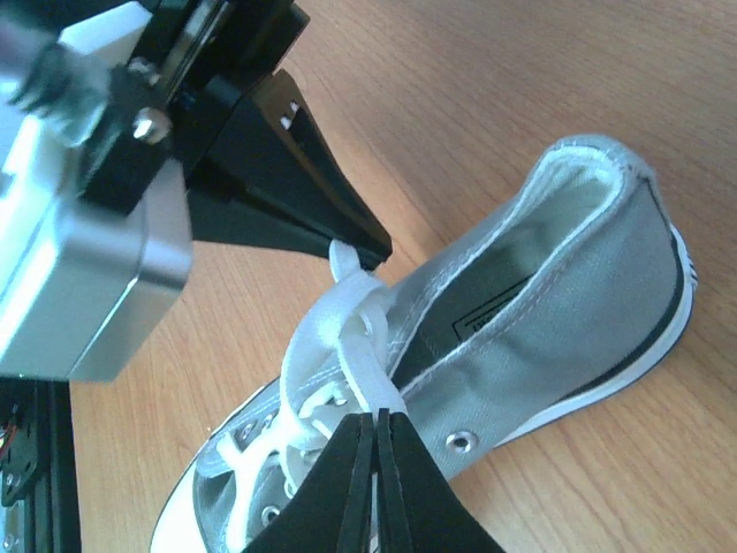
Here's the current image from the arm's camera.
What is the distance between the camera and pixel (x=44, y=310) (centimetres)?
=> Pixel (x=44, y=310) sits about 7.6 centimetres away.
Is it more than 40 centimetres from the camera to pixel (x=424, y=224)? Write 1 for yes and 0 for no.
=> 0
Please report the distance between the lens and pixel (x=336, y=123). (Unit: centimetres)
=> About 26.7 centimetres.
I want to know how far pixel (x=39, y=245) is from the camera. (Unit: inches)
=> Around 2.8 inches.
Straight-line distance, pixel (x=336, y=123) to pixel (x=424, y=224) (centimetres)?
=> Approximately 9.8 centimetres.
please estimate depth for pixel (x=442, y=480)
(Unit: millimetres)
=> The depth is 65 millimetres.
